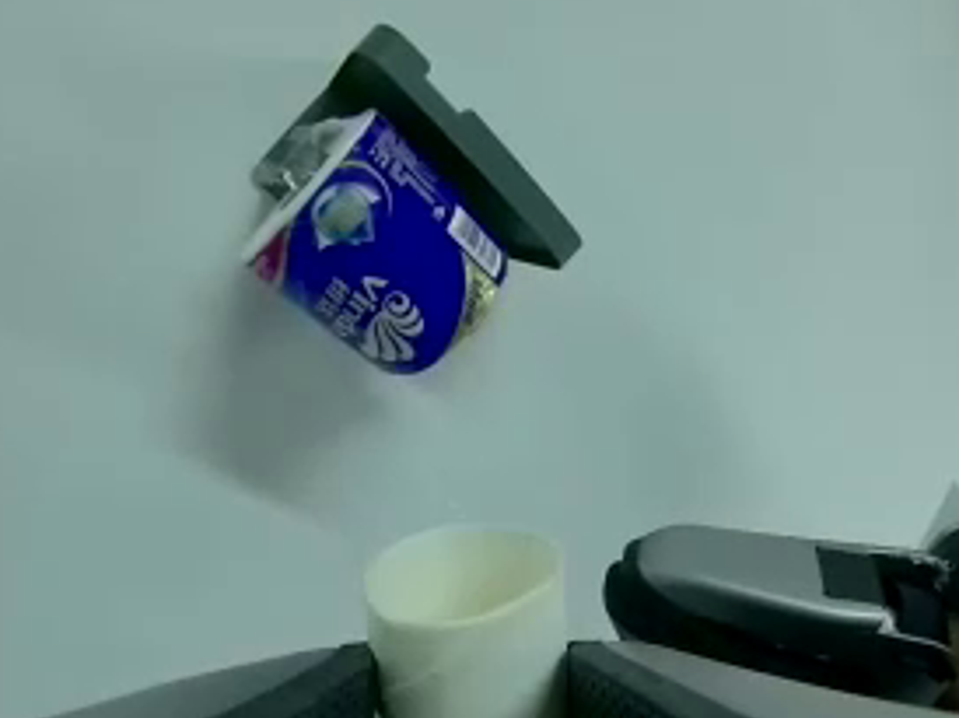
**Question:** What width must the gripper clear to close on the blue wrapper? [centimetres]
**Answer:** 10.0 cm

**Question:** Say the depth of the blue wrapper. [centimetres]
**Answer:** 22.2 cm

